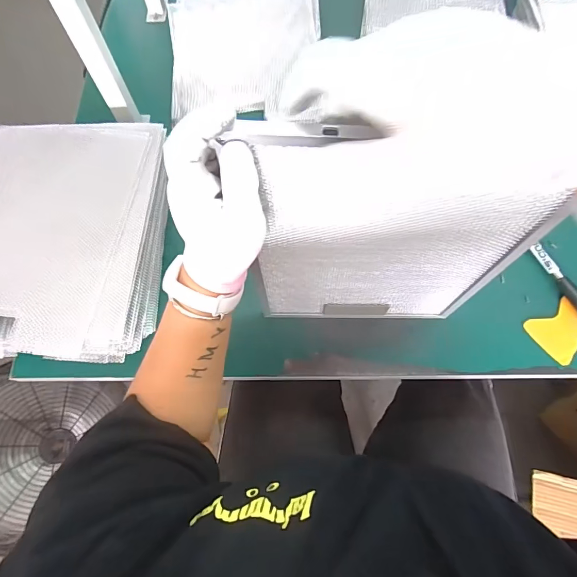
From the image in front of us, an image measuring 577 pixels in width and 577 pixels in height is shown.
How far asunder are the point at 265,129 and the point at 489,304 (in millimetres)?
447

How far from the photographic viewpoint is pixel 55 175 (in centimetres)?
58.3

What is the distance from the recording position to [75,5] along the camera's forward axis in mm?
499

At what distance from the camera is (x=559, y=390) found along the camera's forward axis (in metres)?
1.18

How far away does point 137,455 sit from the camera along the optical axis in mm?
312

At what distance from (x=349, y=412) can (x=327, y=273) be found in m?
0.91

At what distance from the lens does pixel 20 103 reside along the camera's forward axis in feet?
6.91

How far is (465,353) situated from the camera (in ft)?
1.77

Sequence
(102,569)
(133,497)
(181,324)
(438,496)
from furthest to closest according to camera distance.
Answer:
(181,324) > (438,496) > (133,497) > (102,569)

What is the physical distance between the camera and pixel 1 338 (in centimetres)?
47.5

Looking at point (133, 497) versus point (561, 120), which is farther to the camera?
point (133, 497)

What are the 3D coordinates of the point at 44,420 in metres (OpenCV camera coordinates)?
(-0.587, 0.317, 0.910)

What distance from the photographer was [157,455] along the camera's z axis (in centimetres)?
32.7

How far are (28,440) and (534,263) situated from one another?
3.551 ft

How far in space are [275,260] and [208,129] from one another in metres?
0.19

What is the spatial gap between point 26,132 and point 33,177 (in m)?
0.06

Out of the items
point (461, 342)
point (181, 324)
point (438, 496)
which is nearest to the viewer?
point (438, 496)

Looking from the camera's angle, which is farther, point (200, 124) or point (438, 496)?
point (438, 496)

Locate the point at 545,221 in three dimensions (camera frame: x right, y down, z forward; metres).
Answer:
(0.201, -0.052, 0.307)

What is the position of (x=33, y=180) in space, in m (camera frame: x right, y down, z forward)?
(-0.375, -0.158, 0.570)

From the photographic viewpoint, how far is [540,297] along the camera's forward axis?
21.80 inches

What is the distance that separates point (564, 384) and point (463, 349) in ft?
2.90
